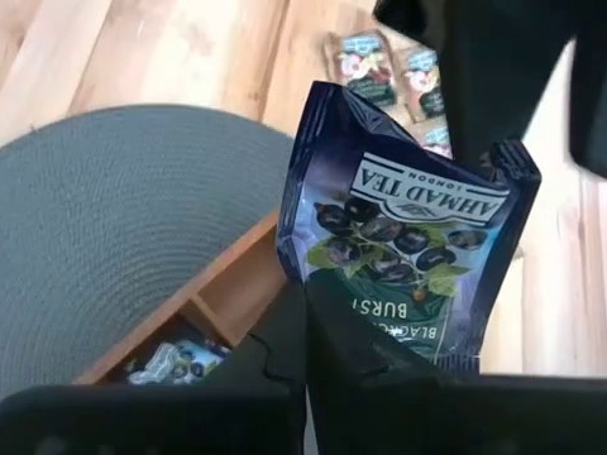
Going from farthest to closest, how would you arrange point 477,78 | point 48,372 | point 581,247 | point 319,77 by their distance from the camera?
point 581,247 > point 319,77 > point 48,372 > point 477,78

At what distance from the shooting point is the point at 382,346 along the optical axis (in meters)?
0.07

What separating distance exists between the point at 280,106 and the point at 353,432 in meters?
0.30

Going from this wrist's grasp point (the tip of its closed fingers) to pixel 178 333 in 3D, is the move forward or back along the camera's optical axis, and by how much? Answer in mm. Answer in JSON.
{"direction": "forward", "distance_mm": 124}

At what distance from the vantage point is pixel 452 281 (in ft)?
0.40

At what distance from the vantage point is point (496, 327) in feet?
1.15

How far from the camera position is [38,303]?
23.8 centimetres

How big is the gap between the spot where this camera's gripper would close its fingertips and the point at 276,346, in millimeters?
41

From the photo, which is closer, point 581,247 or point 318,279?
point 318,279

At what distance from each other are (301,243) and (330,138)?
1.18 inches

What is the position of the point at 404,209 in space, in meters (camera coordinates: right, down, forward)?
(0.027, -0.005, 0.116)

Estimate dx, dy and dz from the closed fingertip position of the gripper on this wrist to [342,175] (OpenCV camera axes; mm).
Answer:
(11, -34, 4)

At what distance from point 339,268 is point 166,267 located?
185mm

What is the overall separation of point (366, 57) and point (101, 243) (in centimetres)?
26.7

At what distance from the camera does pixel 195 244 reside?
282 mm

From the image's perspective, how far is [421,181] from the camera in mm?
114

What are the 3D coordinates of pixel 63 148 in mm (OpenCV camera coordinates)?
(-165, -55, 267)

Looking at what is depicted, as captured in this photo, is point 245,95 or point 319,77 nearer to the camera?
point 245,95

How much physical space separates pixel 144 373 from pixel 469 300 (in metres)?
0.17

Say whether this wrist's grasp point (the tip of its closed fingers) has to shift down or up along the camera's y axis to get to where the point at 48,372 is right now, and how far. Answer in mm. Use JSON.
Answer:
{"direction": "down", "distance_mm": 68}

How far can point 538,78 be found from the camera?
0.395ft

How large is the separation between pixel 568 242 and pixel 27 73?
0.48 metres

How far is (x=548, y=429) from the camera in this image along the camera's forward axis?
0.04 m

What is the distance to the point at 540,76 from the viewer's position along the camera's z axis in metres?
0.12

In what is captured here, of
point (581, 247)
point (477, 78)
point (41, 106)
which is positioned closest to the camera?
point (477, 78)

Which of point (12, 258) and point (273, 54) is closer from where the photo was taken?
point (12, 258)

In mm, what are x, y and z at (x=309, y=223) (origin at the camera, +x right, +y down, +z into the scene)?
(1, -1, 116)
